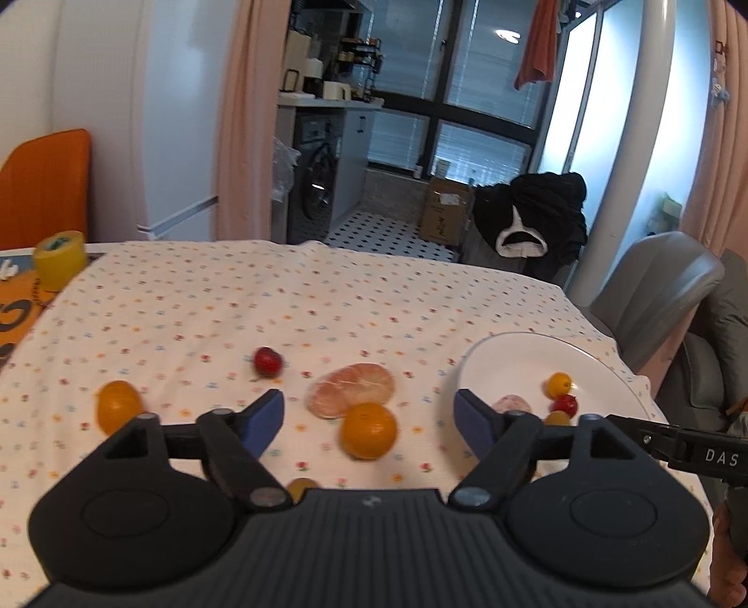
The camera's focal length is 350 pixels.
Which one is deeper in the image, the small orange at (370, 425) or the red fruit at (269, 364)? the red fruit
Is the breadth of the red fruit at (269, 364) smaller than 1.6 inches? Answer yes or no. yes
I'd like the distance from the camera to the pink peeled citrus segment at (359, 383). about 26.5 centimeters
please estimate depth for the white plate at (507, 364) about 30.1 centimeters
